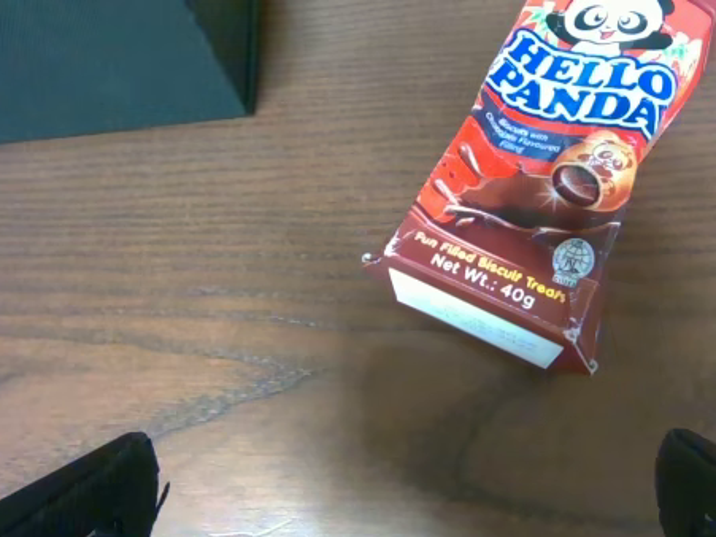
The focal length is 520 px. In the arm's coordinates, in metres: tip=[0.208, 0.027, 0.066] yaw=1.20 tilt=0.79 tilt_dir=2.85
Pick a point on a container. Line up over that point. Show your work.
Container: at (72, 64)
Spot straight below the gripper: (418, 474)
Gap right in the image ~ -0.121 m
Gap up in the image ~ 0.135 m
Image right, in the arm's axes = (cos(yaw), sin(yaw)) = (cos(1.20), sin(1.20)) = (0.362, 0.932)
Image up, in the arm's axes = (-sin(yaw), cos(yaw)) = (-0.932, 0.362)
Move = gap right * image right + gap up * image up = -0.121 * (0.362, 0.932) + 0.135 * (-0.932, 0.362) = (-0.170, -0.064) m
Target = tip + move = (0.208, 0.027) + (-0.170, -0.064) = (0.038, -0.037) m
Length of the move = sqrt((-0.170)**2 + (-0.064)**2) = 0.182 m
Lined up before moving (within 0.02 m)? 0.182 >= 0.02, so no
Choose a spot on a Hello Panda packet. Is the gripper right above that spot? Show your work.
Hello Panda packet: at (548, 175)
Spot straight below the gripper: (418, 474)
Gap right in the image ~ 0.039 m
Gap up in the image ~ 0.081 m
Image right, in the arm's axes = (cos(yaw), sin(yaw)) = (cos(1.20), sin(1.20)) = (0.362, 0.932)
Image up, in the arm's axes = (-sin(yaw), cos(yaw)) = (-0.932, 0.362)
Move = gap right * image right + gap up * image up = 0.039 * (0.362, 0.932) + 0.081 * (-0.932, 0.362) = (-0.061, 0.066) m
Target = tip + move = (0.208, 0.027) + (-0.061, 0.066) = (0.147, 0.093) m
Length of the move = sqrt((-0.061)**2 + 0.066**2) = 0.090 m
Lined up (within 0.02 m)? 0.090 >= 0.02, so no
